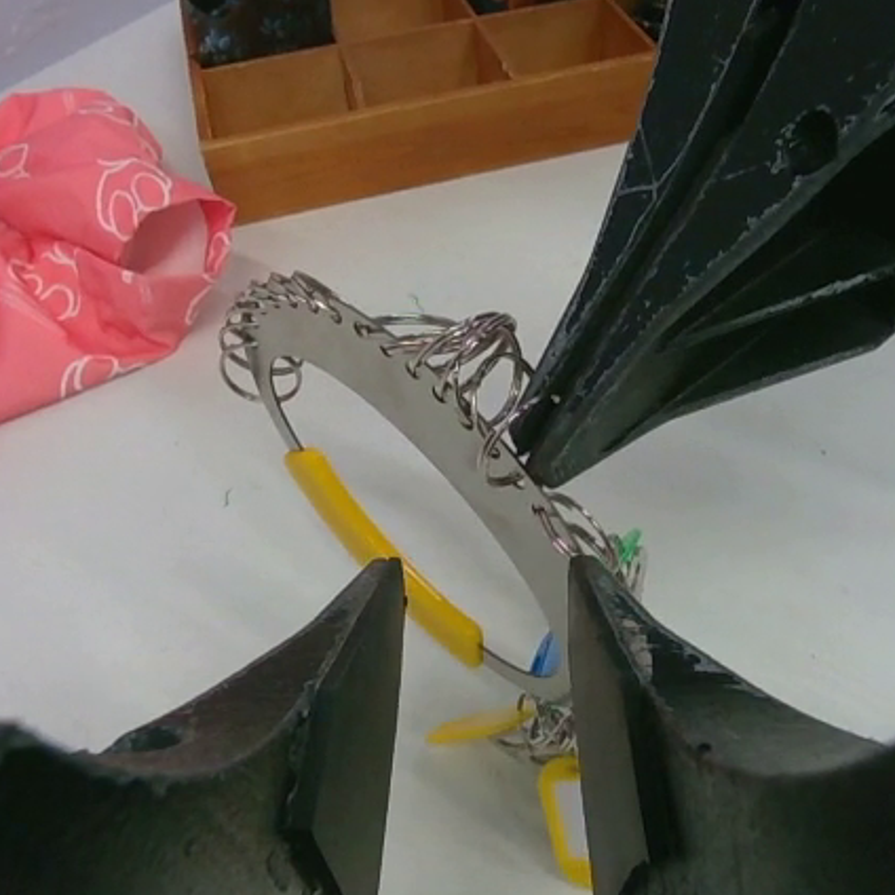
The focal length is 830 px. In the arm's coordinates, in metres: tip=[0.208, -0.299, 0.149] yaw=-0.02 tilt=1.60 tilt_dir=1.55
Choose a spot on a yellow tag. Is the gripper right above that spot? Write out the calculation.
Yellow tag: pixel (490, 722)
Spot straight below the gripper: (517, 820)
Error right in the picture ≈ -0.008 m
Error up in the picture ≈ 0.030 m
Picture right, in the arm's axes = (cos(yaw), sin(yaw)) = (cos(-0.02), sin(-0.02)) = (1.000, -0.020)
Picture up, in the arm's axes = (-sin(yaw), cos(yaw)) = (0.020, 1.000)
Move = error right * picture right + error up * picture up = -0.008 * (1.000, -0.020) + 0.030 * (0.020, 1.000) = (-0.007, 0.030) m
Goal = tip + move = (0.208, -0.299) + (-0.007, 0.030) = (0.201, -0.269) m
Length of the move = sqrt((-0.007)^2 + 0.030^2) = 0.031 m
Lined up (within 0.02 m)? 0.031 >= 0.02, so no
